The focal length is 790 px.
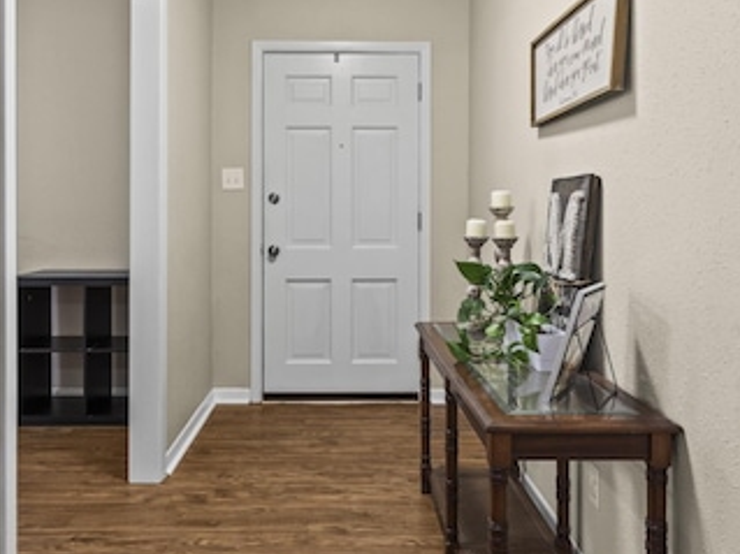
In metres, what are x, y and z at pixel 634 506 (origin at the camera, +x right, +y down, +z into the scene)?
(0.62, 0.54, 1.92)

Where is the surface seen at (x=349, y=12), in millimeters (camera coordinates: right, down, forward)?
(-116, -1450, 4256)

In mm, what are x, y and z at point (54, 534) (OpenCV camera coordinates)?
(-1044, 846, 2657)

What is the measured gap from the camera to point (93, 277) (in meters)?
3.96

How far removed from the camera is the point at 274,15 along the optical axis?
4236 mm

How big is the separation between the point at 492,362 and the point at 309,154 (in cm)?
242

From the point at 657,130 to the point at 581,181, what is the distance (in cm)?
51

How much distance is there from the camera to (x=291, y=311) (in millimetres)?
4445

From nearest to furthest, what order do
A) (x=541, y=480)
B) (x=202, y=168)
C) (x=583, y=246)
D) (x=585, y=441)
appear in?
(x=585, y=441), (x=583, y=246), (x=541, y=480), (x=202, y=168)

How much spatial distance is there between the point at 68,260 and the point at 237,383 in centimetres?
113

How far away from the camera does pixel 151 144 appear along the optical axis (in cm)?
304

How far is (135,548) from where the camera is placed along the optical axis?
2562 millimetres

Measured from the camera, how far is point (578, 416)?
5.59 ft

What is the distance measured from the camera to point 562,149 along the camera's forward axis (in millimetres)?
2542

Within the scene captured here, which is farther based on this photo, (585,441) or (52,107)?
(52,107)

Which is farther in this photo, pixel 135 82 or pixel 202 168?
pixel 202 168

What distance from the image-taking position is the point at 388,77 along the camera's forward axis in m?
4.33

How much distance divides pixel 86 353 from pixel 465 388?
2.64 metres

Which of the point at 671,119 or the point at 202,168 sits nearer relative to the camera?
the point at 671,119

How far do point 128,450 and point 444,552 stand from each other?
59.5 inches

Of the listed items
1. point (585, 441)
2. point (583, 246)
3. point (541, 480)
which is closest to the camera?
point (585, 441)

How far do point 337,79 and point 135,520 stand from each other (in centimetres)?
254

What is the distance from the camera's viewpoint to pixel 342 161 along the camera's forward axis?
4364mm
